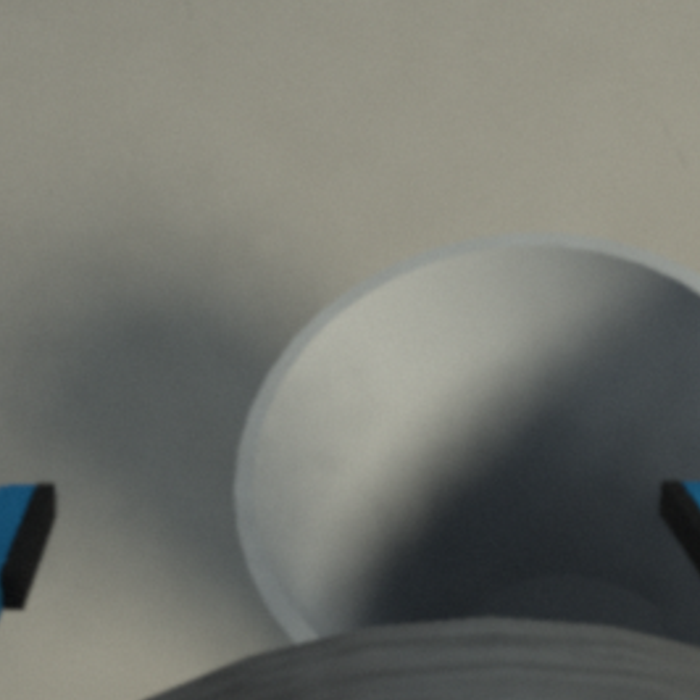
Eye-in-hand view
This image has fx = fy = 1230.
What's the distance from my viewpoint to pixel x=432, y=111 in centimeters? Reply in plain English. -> It's roughly 38.4 cm from the lens.
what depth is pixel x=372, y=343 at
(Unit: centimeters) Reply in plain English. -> It's about 22.0 cm away.
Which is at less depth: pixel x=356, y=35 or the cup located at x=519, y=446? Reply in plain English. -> It looks like the cup located at x=519, y=446 is nearer.
